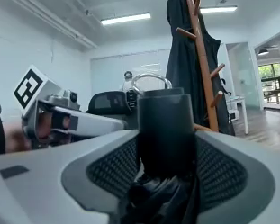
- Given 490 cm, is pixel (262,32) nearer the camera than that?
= Yep.
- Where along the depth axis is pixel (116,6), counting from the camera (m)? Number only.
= 3.094
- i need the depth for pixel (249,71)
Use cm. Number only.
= 326.9
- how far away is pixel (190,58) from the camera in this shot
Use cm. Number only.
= 51.1
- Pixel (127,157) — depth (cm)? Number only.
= 9.5
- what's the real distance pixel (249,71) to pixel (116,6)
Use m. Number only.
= 4.593
